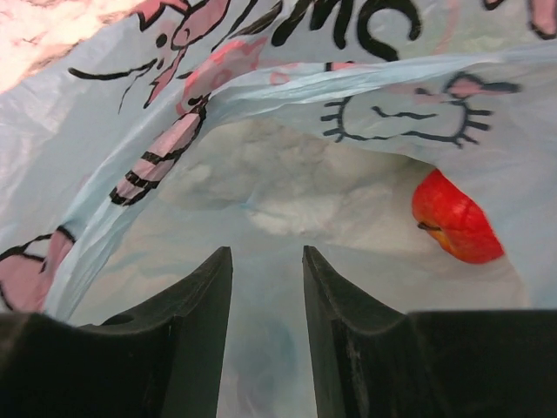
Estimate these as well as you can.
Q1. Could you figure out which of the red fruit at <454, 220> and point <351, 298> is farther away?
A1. The red fruit at <454, 220>.

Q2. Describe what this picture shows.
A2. A gripper's two dark jaws point toward an open, pale plastic bag printed with pink and black cartoon designs, with a round red object inside it.

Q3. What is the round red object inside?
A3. It is inside the pale plastic bag.

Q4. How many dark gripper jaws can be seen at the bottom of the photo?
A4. There are two gripper jaws.

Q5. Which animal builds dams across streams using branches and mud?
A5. The beaver

